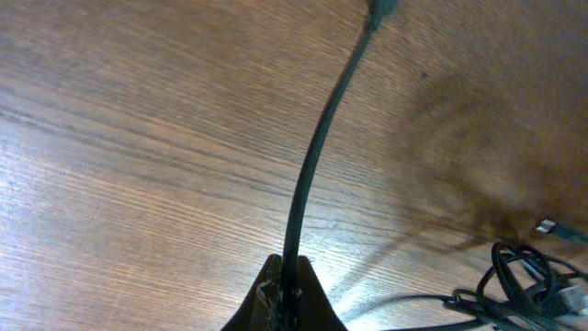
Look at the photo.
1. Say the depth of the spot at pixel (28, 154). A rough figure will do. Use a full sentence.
The distance from the camera to the spot at pixel (28, 154) is 136 mm.
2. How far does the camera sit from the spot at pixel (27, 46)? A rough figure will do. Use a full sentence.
The spot at pixel (27, 46) lies at roughly 123 mm from the camera.
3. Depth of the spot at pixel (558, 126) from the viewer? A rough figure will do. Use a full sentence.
Looking through the camera, the spot at pixel (558, 126) is about 184 mm away.
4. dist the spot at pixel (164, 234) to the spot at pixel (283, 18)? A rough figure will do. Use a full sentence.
The 3D distance between the spot at pixel (164, 234) and the spot at pixel (283, 18) comes to 126 mm.
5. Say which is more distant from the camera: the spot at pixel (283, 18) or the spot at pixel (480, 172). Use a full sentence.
As for the spot at pixel (283, 18) and the spot at pixel (480, 172), the farther away is the spot at pixel (480, 172).
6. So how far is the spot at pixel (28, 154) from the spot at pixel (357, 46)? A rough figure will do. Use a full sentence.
The Euclidean distance from the spot at pixel (28, 154) to the spot at pixel (357, 46) measures 163 mm.
